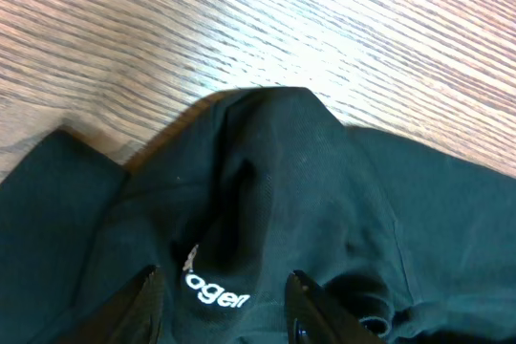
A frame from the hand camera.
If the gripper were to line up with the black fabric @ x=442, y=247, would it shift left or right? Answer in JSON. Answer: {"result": "right"}
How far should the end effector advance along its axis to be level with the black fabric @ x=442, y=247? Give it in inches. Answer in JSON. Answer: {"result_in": 3.1}
